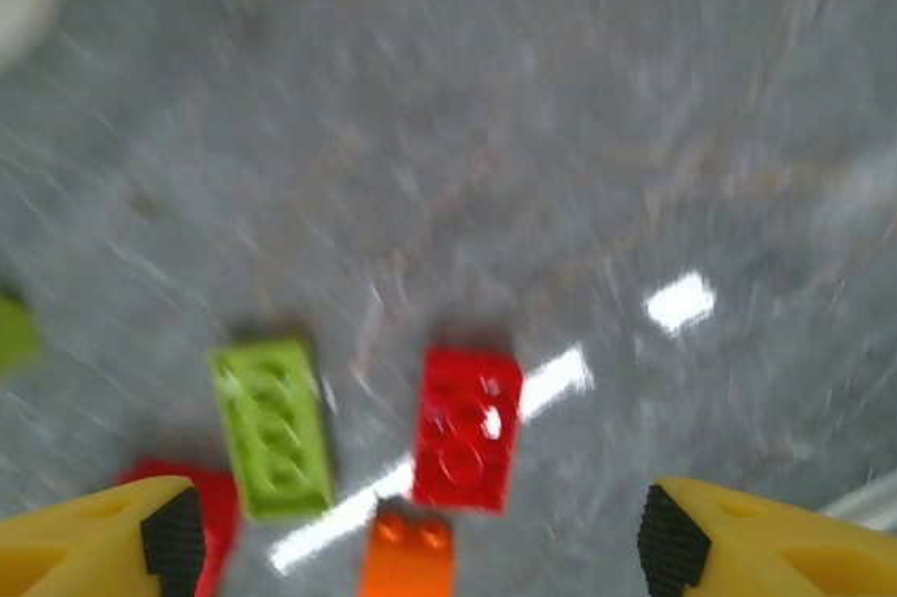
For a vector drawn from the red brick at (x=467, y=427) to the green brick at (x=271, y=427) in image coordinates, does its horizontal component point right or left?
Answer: Left
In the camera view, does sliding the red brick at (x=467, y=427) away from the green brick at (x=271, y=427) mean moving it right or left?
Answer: Right
